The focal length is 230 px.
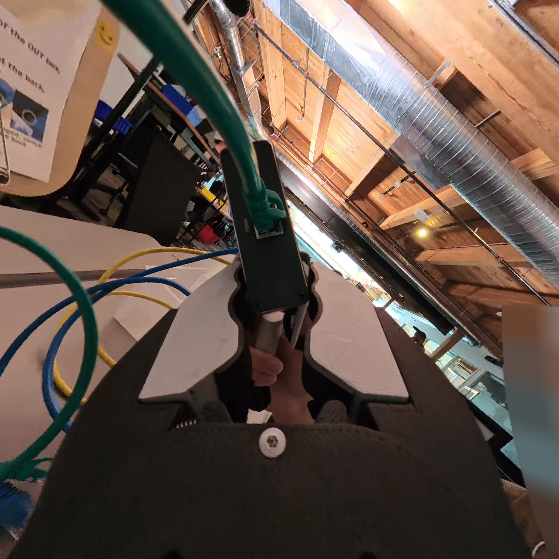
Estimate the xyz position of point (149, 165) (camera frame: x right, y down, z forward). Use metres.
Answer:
(-0.446, -0.390, 0.803)

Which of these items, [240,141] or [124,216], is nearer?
[240,141]

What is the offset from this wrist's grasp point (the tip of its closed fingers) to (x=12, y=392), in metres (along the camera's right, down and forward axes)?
(-0.238, 0.111, 0.066)

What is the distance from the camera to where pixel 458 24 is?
159.8 centimetres

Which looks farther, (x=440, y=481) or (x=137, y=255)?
(x=137, y=255)

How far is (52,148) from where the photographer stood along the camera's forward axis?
0.773ft

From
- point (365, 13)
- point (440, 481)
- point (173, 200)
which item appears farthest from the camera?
point (365, 13)

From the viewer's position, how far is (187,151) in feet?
13.322

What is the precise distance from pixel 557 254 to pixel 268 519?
3.242 metres

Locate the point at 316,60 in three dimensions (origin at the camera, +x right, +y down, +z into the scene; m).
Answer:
(0.570, -3.388, 3.631)

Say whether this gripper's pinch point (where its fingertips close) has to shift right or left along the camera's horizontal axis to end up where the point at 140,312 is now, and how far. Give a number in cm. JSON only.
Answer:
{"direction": "left", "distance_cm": 21.3}

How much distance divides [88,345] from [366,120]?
4.852m

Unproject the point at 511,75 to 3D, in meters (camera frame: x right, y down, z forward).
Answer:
(1.587, -1.396, 1.603)

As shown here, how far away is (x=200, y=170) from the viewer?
1.177m

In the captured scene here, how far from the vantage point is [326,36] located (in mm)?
2085

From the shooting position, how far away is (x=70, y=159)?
10.17 inches

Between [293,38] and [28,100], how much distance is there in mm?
4961

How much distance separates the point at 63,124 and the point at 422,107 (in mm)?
2634

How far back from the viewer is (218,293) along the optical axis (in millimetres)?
100

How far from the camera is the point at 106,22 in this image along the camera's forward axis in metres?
0.239

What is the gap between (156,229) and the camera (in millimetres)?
1025

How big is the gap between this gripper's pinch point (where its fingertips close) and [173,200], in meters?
1.086

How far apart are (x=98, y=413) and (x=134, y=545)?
32mm

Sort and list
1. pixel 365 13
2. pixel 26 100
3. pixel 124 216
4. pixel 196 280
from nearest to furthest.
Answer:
1. pixel 26 100
2. pixel 196 280
3. pixel 124 216
4. pixel 365 13

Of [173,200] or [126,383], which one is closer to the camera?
[126,383]

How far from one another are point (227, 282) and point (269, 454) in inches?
2.77

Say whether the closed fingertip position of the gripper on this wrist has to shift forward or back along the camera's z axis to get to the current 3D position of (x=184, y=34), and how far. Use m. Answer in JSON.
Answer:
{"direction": "back", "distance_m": 0.102}
